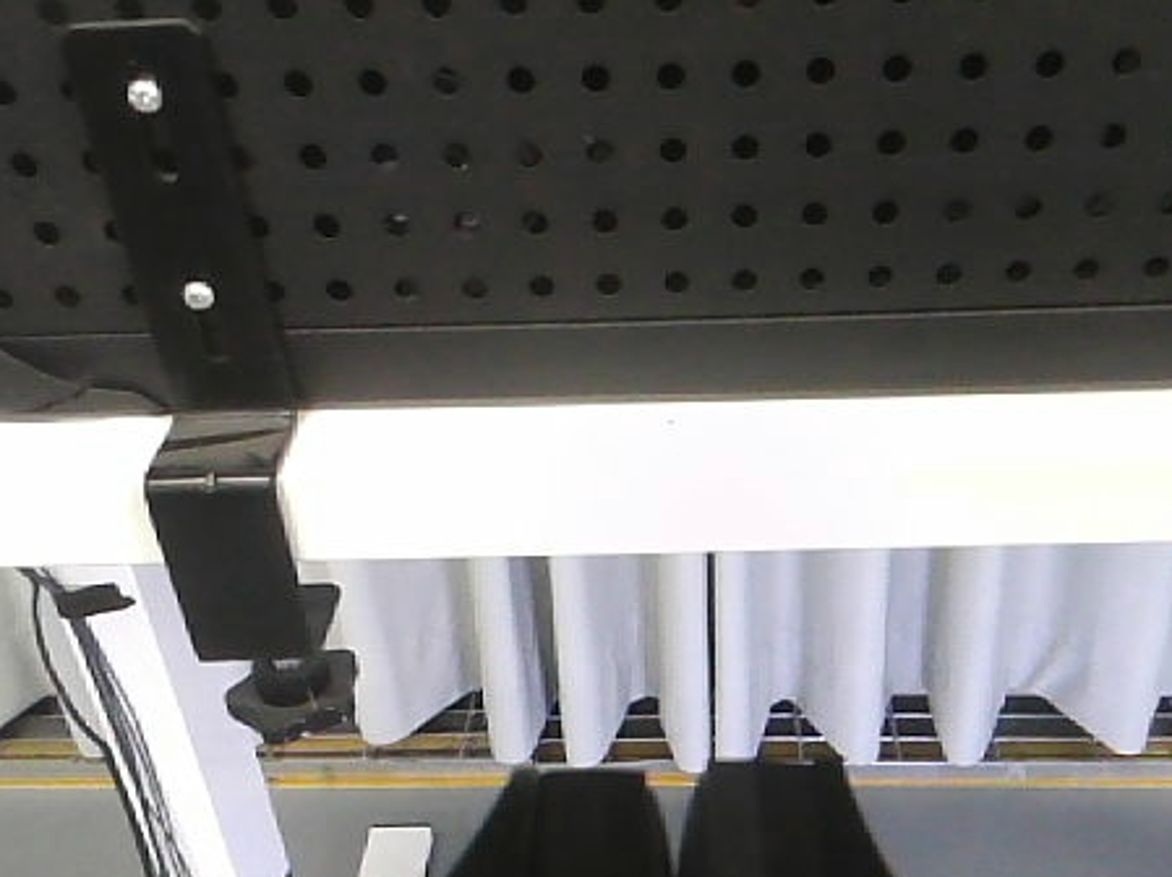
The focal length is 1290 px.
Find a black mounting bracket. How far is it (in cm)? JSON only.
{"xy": [142, 74], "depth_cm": 27.4}
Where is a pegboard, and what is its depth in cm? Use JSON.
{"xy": [536, 144], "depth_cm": 28.7}
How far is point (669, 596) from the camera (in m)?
1.24
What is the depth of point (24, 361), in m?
0.32
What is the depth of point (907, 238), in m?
0.30
